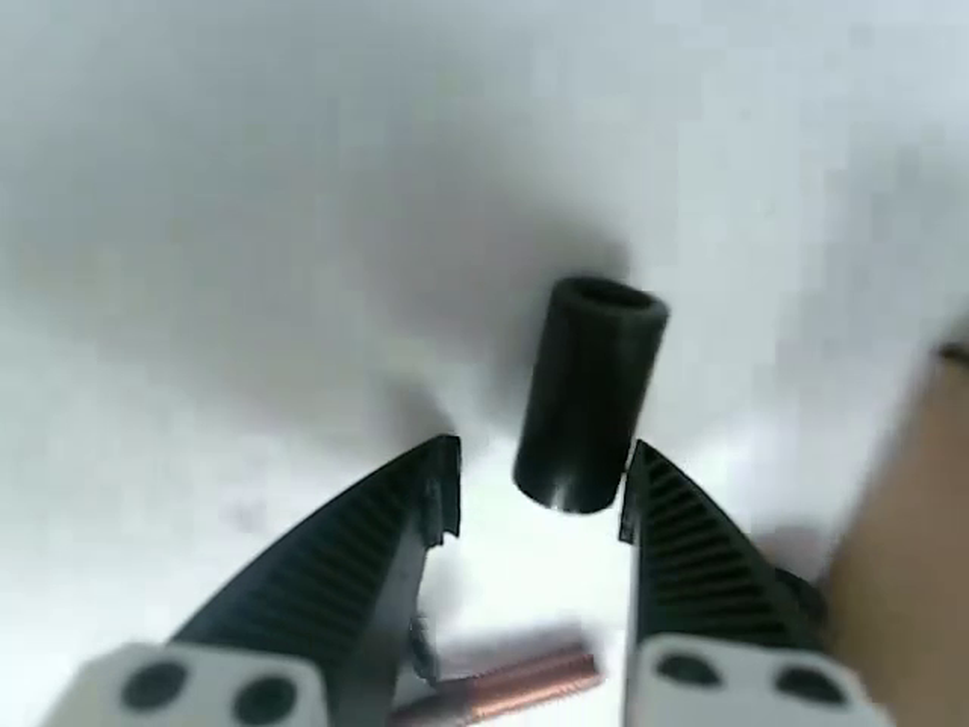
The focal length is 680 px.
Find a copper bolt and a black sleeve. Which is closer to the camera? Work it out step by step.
Copper bolt: at (500, 682), depth ≈ 13.5 cm
Black sleeve: at (589, 388), depth ≈ 10.4 cm
Compare the depths: 10.4 < 13.5
Answer: black sleeve
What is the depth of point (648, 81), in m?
0.097
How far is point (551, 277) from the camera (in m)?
0.108
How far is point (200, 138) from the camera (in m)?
0.095
